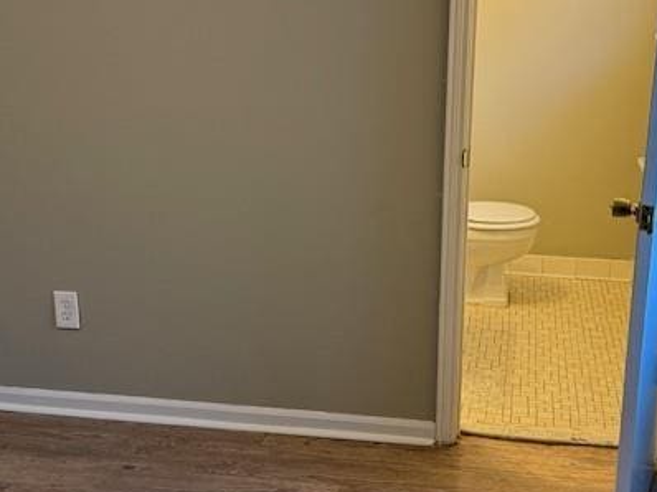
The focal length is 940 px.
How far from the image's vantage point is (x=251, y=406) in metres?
2.84

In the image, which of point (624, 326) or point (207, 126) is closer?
point (207, 126)

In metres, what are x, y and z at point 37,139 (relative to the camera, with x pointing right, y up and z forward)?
(-0.84, 0.31, 2.75)

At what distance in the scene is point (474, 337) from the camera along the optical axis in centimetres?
356

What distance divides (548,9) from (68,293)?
232 centimetres

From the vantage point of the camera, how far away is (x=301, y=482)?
2559 millimetres

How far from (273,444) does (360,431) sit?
0.26 meters

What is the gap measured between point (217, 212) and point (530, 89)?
1889mm

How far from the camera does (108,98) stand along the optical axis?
2670 millimetres

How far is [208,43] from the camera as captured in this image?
8.45ft

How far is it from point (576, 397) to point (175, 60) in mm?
1643

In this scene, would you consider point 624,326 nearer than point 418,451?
No

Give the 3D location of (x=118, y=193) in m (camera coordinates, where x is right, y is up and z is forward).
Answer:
(-0.61, 0.15, 2.75)

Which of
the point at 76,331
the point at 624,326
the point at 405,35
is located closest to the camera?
the point at 405,35

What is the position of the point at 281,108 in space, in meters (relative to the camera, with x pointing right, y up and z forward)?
(-0.13, 0.38, 2.58)

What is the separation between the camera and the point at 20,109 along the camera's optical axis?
108 inches

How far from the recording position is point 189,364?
285 cm

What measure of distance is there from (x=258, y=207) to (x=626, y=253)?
2149 millimetres

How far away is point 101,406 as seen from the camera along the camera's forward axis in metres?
2.95

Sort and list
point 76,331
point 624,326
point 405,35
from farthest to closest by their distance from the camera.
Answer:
point 624,326 > point 76,331 > point 405,35

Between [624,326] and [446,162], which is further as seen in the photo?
[624,326]

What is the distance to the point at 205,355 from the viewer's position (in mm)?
2833

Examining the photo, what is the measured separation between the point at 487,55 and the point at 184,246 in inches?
74.7
